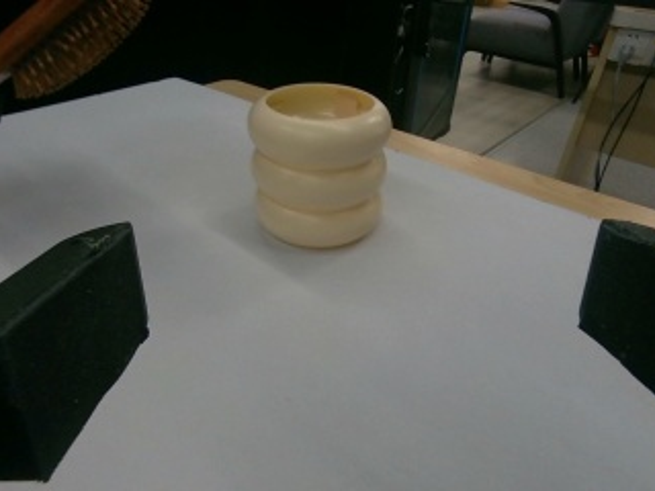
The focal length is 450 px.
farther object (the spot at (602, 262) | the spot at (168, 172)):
The spot at (168, 172)
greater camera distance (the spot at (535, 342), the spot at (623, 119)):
The spot at (623, 119)
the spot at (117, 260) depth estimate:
3.2 inches
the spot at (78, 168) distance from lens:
17.1 inches
